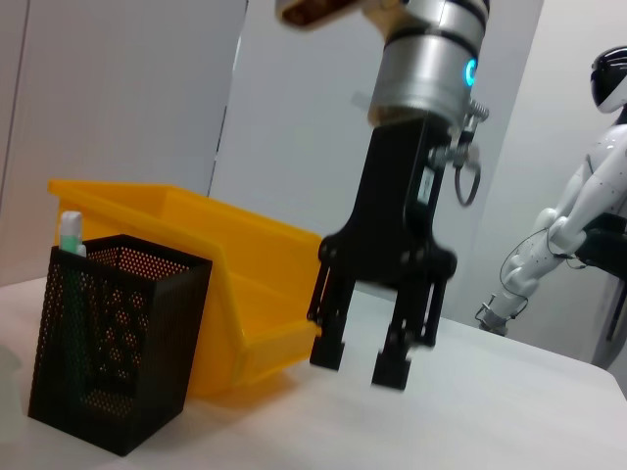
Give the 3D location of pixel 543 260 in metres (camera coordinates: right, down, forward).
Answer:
(0.707, 0.070, 1.802)

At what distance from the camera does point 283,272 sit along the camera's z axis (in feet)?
1.719

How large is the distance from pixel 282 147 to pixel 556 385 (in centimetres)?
47.8

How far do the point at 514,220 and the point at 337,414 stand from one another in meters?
2.177

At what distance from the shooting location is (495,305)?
1933 millimetres

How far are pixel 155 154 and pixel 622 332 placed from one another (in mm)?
1675

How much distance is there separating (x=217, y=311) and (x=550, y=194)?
227.8 cm

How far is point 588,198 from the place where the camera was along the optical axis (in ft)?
5.702

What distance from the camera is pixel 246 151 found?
0.885 meters

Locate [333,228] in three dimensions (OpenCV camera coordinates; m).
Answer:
(0.039, -0.013, 0.873)

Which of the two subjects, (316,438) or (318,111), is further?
(318,111)

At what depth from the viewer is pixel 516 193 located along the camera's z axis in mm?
2450

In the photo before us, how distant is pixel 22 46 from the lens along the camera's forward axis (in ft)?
1.670

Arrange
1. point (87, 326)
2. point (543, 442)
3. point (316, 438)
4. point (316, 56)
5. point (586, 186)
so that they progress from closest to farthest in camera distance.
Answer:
point (87, 326), point (316, 438), point (543, 442), point (316, 56), point (586, 186)

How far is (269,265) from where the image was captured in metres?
0.531

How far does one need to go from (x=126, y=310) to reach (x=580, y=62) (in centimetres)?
240.8

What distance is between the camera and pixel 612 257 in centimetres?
184.1

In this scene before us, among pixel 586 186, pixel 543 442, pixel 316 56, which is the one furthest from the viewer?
pixel 586 186

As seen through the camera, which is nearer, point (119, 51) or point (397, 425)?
point (397, 425)

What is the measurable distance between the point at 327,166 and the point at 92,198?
456 mm

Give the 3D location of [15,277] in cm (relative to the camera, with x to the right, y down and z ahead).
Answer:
(-27.8, 3.8, 57.4)

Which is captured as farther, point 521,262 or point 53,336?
point 521,262

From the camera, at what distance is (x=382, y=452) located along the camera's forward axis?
1.392ft
